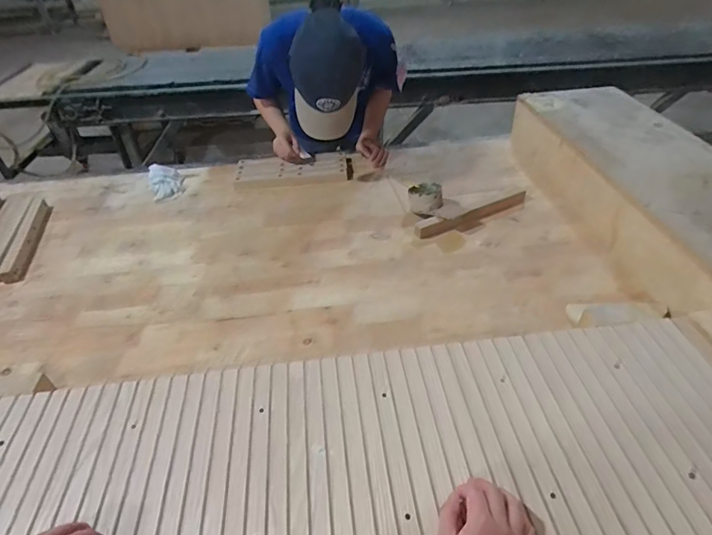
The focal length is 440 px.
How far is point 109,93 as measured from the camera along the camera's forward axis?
2.042 m

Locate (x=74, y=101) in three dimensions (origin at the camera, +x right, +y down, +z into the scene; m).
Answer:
(-1.283, -0.756, 2.010)

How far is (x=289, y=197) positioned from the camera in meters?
1.192

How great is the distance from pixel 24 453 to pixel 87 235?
2.071 feet

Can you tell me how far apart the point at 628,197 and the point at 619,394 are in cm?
45.4

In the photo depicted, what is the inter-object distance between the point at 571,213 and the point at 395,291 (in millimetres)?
505

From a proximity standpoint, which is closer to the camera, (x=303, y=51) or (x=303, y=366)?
(x=303, y=366)

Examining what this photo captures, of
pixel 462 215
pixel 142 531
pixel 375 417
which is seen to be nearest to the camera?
pixel 142 531

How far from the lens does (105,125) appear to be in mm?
2195

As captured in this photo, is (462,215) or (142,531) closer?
(142,531)

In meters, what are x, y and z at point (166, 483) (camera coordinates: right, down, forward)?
(-0.237, 0.270, 0.552)

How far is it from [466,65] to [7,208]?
77.74 inches

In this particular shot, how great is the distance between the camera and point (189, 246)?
1012 millimetres

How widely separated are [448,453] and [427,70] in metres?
2.097

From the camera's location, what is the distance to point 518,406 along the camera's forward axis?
0.608 m

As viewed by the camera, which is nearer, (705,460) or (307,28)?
(705,460)

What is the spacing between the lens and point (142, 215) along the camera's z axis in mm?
1119

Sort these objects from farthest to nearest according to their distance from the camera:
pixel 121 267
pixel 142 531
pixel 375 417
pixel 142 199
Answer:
pixel 142 199 > pixel 121 267 > pixel 375 417 > pixel 142 531

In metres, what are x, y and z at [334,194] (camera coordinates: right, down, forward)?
(-0.057, -0.195, 1.182)

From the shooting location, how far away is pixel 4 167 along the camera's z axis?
2.204m

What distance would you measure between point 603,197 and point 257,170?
2.880 feet

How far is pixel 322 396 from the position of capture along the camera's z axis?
24.80 inches

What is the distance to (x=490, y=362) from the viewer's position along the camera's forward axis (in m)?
0.668
